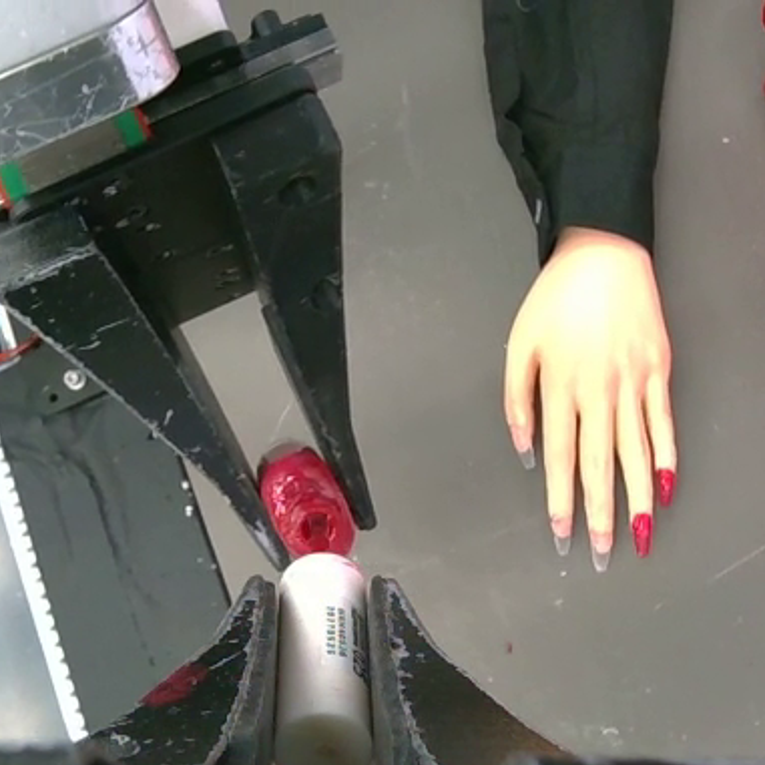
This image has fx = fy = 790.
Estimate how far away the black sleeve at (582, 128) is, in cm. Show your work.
True size ≈ 9.0 cm
Endpoints: (496, 128), (657, 128)
Size in pixels = 657 - 496 = 161 px
Depth = focal length * true size / size in pixels = 790 * 9.0 / 161 = 44.2 cm
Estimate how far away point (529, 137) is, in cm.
44.7
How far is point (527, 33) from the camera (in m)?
0.461
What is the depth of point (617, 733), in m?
0.432
